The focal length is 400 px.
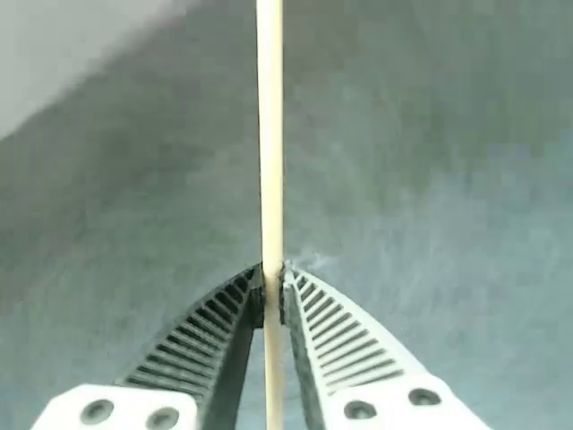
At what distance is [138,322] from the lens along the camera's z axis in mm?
309

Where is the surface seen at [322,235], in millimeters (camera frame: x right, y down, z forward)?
(23, 13, 259)

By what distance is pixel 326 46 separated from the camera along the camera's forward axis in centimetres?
26.1

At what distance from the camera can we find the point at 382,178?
0.246 metres

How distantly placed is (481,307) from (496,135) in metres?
0.095

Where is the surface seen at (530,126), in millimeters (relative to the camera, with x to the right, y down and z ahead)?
(130, -47, 217)

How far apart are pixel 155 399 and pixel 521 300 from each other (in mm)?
207

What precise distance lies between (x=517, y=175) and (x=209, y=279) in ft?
0.670

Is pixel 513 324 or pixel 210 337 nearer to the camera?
pixel 210 337

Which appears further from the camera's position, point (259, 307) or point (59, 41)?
point (59, 41)

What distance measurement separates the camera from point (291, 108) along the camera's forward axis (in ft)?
0.884

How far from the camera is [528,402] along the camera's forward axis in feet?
0.700

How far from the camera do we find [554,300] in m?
0.212

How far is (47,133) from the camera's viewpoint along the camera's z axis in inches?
14.13

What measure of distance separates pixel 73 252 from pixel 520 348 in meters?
0.328

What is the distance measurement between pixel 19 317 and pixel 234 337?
0.345m

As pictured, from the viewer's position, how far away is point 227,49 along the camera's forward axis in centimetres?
29.1

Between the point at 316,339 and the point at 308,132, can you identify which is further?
the point at 308,132

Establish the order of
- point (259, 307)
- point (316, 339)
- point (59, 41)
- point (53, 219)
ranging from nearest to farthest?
point (316, 339)
point (259, 307)
point (59, 41)
point (53, 219)

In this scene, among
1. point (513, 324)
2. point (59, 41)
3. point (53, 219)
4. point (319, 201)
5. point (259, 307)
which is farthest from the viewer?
point (53, 219)

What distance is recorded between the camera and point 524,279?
0.217m

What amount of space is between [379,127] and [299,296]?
0.162m

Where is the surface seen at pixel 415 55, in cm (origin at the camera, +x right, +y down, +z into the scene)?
(7.6, -9.4, 23.9)
